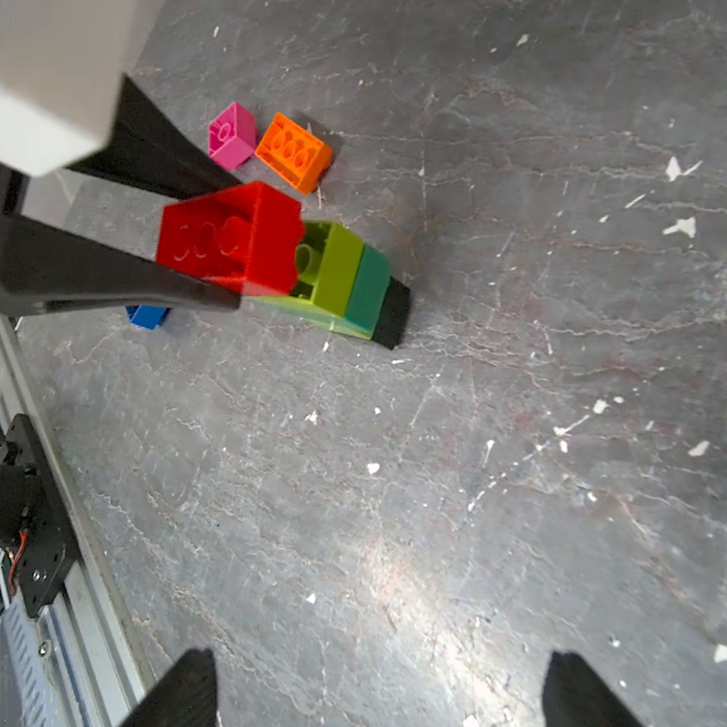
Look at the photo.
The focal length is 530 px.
Based on this photo, what's the distance between the red brick at (233, 236) and the green block at (345, 283)? Use a full sentence. As the crow flies, the red brick at (233, 236) to the green block at (345, 283) is 5 cm.
What would a ruler say the red brick at (233, 236) is, lengthwise? Use a full sentence. Physically, the red brick at (233, 236) is about 5 cm in length.
